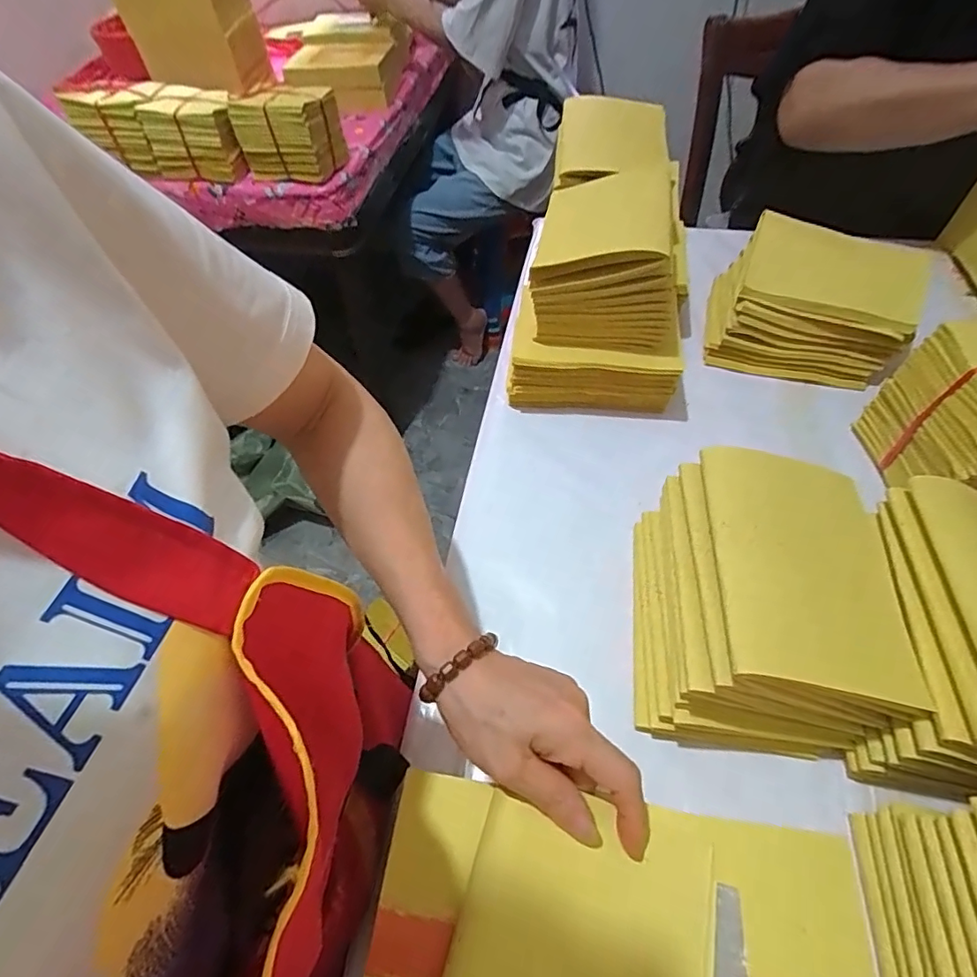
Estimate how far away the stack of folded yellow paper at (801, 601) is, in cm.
35.8
